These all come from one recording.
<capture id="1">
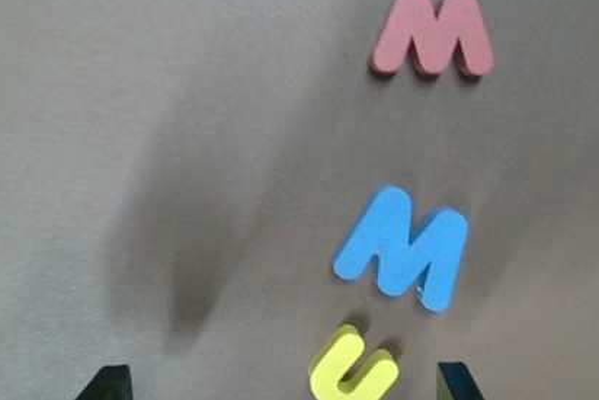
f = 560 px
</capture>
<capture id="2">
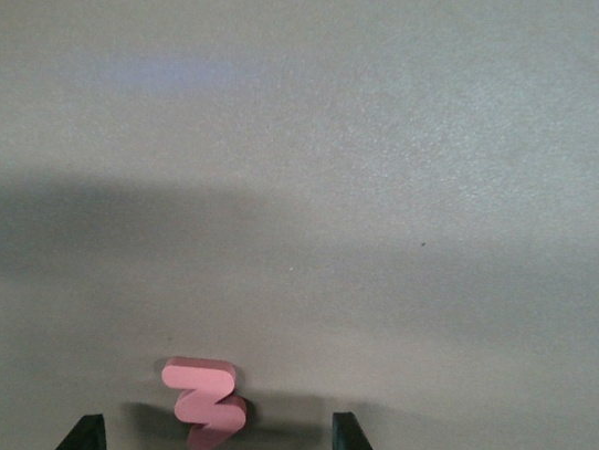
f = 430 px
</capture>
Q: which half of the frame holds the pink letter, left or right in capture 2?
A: left
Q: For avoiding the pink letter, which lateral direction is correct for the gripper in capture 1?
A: left
